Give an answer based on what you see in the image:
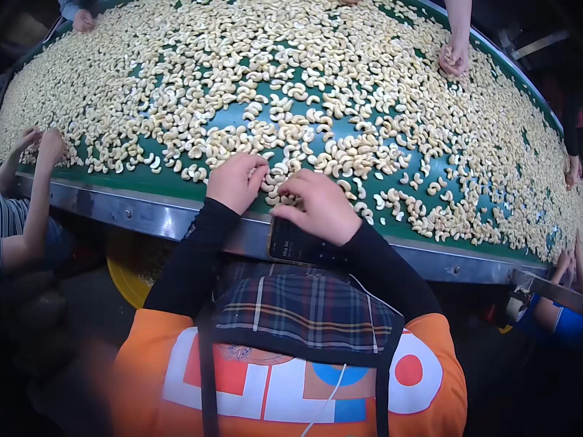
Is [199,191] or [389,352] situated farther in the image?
[199,191]

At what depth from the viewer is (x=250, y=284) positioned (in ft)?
0.730

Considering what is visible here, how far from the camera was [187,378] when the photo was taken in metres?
0.127

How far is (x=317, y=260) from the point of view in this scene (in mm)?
355

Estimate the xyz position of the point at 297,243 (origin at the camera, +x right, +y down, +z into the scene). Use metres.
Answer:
(0.009, 0.039, 0.349)

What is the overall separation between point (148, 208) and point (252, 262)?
0.703ft

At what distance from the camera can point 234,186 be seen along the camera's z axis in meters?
0.301

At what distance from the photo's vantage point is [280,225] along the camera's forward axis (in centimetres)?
34.5

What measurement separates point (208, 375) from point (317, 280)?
149 millimetres

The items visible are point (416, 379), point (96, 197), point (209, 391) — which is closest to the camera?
point (209, 391)

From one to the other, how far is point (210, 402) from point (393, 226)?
39.5 centimetres

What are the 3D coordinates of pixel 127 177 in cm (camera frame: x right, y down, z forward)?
(-32.8, -8.4, 36.0)

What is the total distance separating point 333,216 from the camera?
0.931 ft

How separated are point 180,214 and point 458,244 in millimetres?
568

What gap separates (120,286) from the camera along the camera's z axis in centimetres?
71.1

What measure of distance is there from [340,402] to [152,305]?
0.285m

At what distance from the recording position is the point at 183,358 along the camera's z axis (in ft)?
0.467

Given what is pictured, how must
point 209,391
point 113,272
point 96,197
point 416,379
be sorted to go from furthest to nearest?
point 113,272 → point 96,197 → point 416,379 → point 209,391

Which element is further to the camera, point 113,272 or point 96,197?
point 113,272

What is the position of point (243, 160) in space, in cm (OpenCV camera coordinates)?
(-6.8, -8.3, 30.9)

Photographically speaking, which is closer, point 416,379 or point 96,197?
point 416,379

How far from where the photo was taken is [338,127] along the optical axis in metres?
0.374

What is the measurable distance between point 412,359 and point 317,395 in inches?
3.92
